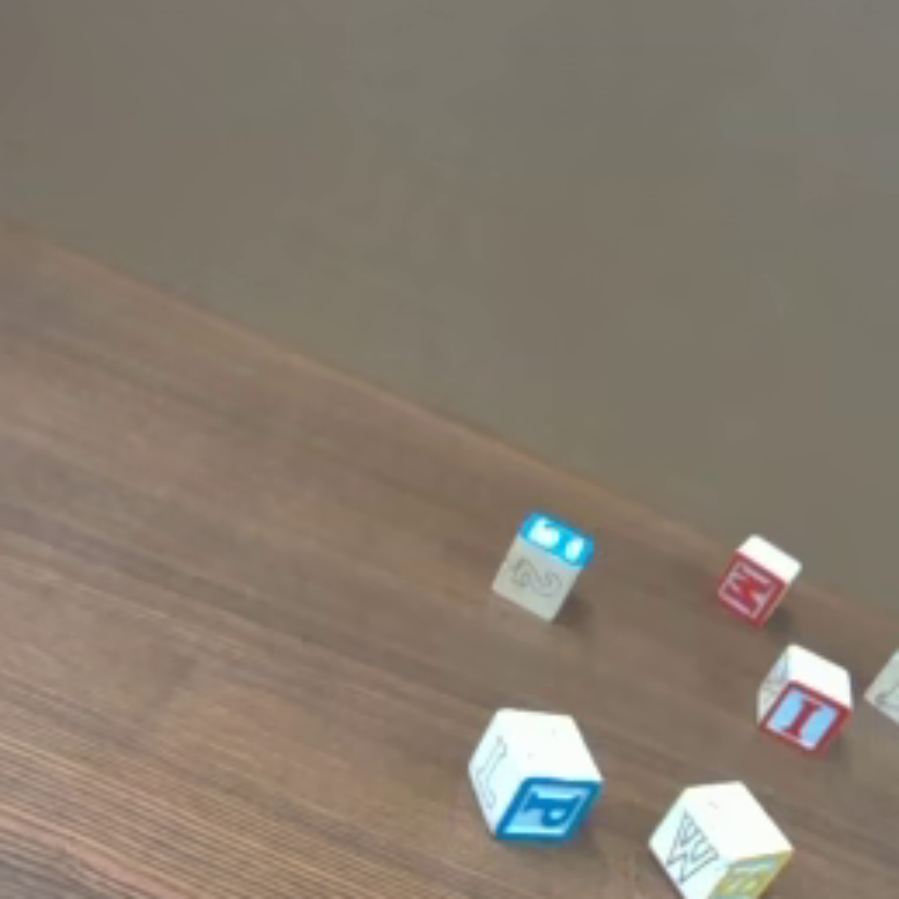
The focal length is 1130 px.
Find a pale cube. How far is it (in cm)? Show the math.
Pixel: (532, 772)
Edges: (469, 771), (597, 780)
Span in pixels = sqrt((597 - 469)**2 + (780 - 771)**2) = 128 px
Actual span ~ 4.2 cm
Distance from the camera = focal length * actual span / span in pixels = 1130 * 4.2 / 128 = 37.1 cm
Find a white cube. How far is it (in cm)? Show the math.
Pixel: (716, 841)
Edges: (674, 805), (763, 893)
Span in pixels = sqrt((763 - 674)**2 + (893 - 805)**2) = 125 px
Actual span ~ 4.2 cm
Distance from the camera = focal length * actual span / span in pixels = 1130 * 4.2 / 125 = 38.0 cm
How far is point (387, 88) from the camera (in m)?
0.56
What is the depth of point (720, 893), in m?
0.37
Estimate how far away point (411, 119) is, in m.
0.56
